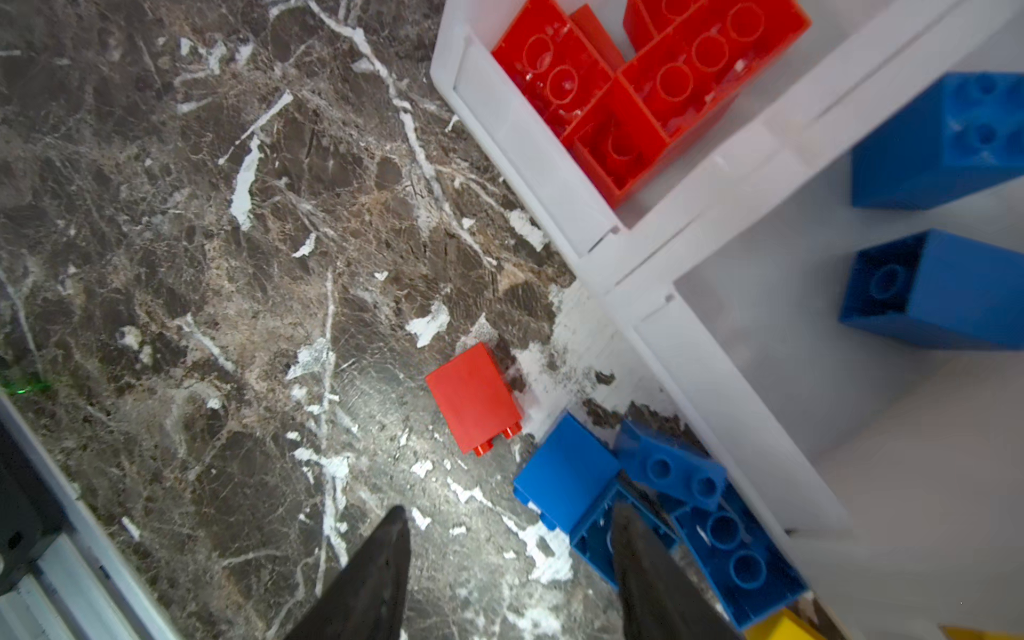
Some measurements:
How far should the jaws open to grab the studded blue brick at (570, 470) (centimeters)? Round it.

3

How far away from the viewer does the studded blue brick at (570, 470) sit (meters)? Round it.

0.16

